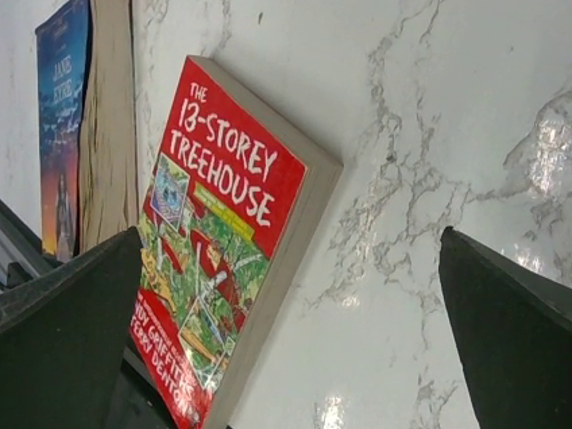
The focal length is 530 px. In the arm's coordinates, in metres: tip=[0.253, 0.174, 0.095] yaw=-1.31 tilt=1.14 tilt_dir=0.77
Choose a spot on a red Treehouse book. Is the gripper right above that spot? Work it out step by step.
Red Treehouse book: at (242, 184)
Where the gripper would land: (447, 230)
Offset right in the image: about -0.104 m
Offset up in the image: about 0.021 m
Image right, in the arm's axes = (cos(yaw), sin(yaw)) = (cos(-1.31), sin(-1.31)) = (0.258, -0.966)
Image up, in the arm's axes = (-sin(yaw), cos(yaw)) = (0.966, 0.258)
Move = offset right * image right + offset up * image up = -0.104 * (0.258, -0.966) + 0.021 * (0.966, 0.258) = (-0.007, 0.106) m
Target = tip + move = (0.253, 0.174) + (-0.007, 0.106) = (0.246, 0.280) m
Length of the move = sqrt((-0.007)^2 + 0.106^2) = 0.106 m
Lined up (within 0.02 m)? 0.106 >= 0.02, so no
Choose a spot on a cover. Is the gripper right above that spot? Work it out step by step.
Cover: at (62, 38)
Where the gripper would land: (447, 230)
Offset right in the image: about -0.325 m
Offset up in the image: about 0.144 m
Image right, in the arm's axes = (cos(yaw), sin(yaw)) = (cos(-1.31), sin(-1.31)) = (0.258, -0.966)
Image up, in the arm's axes = (-sin(yaw), cos(yaw)) = (0.966, 0.258)
Move = offset right * image right + offset up * image up = -0.325 * (0.258, -0.966) + 0.144 * (0.966, 0.258) = (0.055, 0.351) m
Target = tip + move = (0.253, 0.174) + (0.055, 0.351) = (0.308, 0.525) m
Length of the move = sqrt(0.055^2 + 0.351^2) = 0.355 m
Lined up (within 0.02 m)? 0.355 >= 0.02, so no
